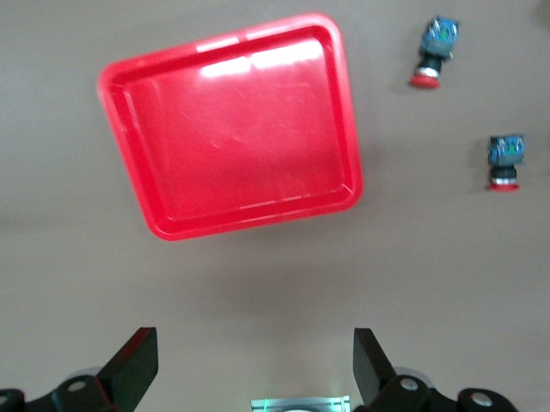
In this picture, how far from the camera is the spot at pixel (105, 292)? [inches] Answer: 23
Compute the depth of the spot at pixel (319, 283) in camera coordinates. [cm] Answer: 56
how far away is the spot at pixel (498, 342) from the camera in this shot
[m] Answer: 0.59
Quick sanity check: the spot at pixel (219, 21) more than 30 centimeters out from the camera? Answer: yep
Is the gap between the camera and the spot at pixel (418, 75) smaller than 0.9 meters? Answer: yep
